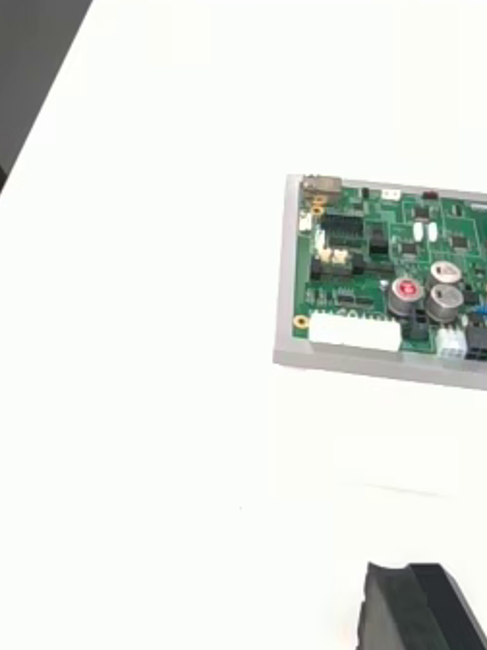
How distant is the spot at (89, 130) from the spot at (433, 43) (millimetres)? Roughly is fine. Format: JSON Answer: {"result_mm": 479}
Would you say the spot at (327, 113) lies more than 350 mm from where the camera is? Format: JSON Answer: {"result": true}
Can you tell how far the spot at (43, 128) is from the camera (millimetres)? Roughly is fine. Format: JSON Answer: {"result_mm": 808}
